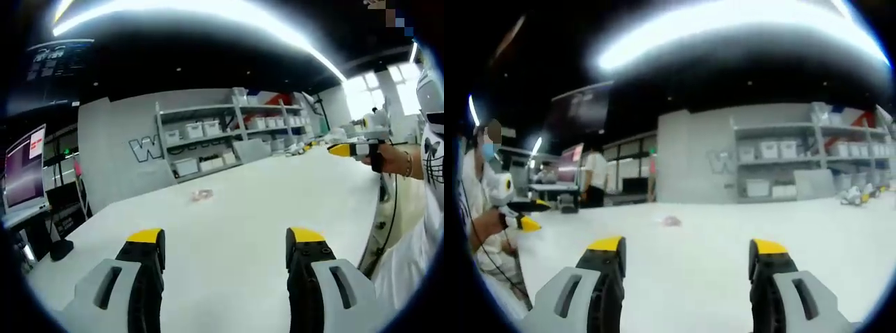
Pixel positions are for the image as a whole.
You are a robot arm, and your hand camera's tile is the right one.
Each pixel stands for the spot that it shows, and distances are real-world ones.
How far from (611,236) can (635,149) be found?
4.48 metres

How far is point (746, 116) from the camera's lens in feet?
10.26

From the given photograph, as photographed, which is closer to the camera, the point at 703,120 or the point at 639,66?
the point at 639,66

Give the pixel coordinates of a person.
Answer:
(595, 177)

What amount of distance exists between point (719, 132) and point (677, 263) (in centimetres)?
346.0

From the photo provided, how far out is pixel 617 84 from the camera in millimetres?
2683

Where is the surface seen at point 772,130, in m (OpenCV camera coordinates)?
(1.693, -0.801, 2.331)

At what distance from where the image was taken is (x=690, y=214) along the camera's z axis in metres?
0.74

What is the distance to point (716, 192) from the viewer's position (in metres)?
3.21

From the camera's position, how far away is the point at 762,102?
2.92 meters

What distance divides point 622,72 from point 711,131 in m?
2.52

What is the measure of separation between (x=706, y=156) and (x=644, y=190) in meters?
1.88

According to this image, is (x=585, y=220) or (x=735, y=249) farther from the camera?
(x=585, y=220)

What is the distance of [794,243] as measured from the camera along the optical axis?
236mm

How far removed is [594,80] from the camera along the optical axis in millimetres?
2088

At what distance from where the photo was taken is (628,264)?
21.6cm

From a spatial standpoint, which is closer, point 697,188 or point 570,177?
point 570,177

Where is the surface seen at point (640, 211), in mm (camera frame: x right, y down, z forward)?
(-256, 235, 831)
